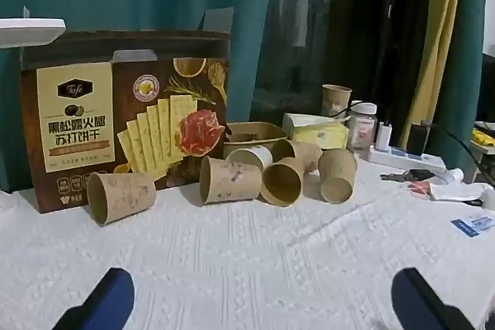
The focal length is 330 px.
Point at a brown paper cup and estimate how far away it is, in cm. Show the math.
Pixel: (122, 195)
Opposite edges: (121, 173), (121, 218)
Span in pixels = 218 - 173 = 45 px
Real span ~ 6.2 cm
Depth = focal length * real span / span in pixels = 330 * 6.2 / 45 = 45.5 cm
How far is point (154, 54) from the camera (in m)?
0.453
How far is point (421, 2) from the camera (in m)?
1.044
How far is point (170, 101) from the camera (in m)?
0.500
